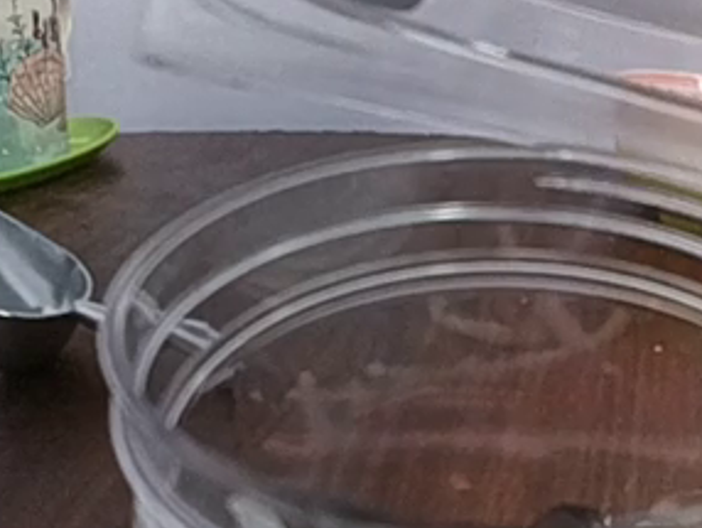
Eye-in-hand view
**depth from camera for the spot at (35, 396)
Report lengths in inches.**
11.1

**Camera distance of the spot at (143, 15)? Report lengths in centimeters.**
66.4

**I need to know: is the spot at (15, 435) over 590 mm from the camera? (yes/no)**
No

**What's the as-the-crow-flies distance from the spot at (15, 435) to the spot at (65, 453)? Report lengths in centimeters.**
2.5

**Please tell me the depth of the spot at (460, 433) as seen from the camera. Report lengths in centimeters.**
24.0

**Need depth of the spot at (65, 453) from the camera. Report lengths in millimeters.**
250

